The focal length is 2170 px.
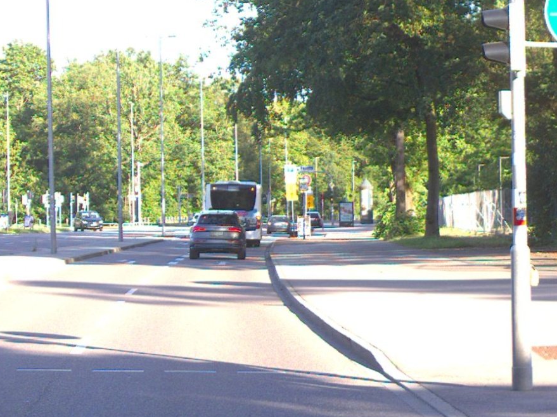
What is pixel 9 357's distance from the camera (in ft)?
74.0

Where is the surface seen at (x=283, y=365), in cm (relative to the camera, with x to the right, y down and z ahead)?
(5, 157, 2177)

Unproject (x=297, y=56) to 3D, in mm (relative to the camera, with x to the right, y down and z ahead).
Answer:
(641, -5099, 73087)

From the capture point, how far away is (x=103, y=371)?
20.6m

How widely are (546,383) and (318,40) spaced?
53670 millimetres

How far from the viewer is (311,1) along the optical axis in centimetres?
7400

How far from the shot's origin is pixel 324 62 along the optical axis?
236 ft

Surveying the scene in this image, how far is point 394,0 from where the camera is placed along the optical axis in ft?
225

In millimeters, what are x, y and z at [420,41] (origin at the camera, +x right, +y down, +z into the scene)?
(4768, -5579, 73071)

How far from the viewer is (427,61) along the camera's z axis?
74.0 metres

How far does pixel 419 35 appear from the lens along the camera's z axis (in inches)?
2844

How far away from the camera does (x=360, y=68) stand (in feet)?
258

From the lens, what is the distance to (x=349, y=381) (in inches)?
782
